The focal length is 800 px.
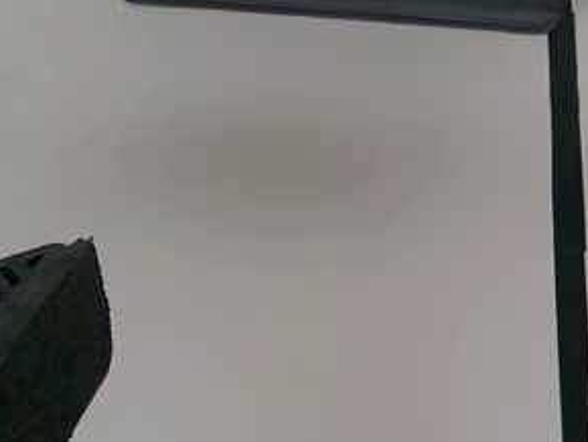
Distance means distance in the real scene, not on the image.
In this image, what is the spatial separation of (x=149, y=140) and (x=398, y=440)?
234 millimetres

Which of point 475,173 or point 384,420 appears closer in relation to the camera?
point 384,420

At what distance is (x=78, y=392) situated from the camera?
112 mm

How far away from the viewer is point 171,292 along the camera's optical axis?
0.46m

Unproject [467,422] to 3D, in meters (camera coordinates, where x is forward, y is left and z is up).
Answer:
(0.418, -0.092, -0.108)

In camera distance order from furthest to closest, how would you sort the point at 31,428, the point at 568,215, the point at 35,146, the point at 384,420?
1. the point at 35,146
2. the point at 568,215
3. the point at 384,420
4. the point at 31,428

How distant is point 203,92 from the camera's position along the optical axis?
519mm

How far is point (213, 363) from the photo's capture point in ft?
1.46

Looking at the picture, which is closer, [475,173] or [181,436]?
[181,436]

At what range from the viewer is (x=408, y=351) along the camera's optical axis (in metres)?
0.44

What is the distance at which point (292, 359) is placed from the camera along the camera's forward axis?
442 millimetres

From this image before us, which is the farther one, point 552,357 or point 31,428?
point 552,357

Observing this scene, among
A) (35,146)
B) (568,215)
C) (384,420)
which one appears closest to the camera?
(384,420)

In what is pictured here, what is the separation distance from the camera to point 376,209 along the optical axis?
0.47 m

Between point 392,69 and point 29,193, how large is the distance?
9.12 inches

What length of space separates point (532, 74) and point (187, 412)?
296 mm

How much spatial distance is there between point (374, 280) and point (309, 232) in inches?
1.90

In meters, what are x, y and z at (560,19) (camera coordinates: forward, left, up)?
(0.521, -0.181, 0.138)

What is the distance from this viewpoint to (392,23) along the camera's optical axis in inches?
20.85

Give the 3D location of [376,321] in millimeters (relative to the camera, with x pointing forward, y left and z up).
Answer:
(446, -47, -56)

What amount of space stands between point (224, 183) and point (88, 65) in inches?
4.89

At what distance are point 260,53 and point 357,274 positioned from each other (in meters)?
0.17

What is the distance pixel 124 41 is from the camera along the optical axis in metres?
0.54
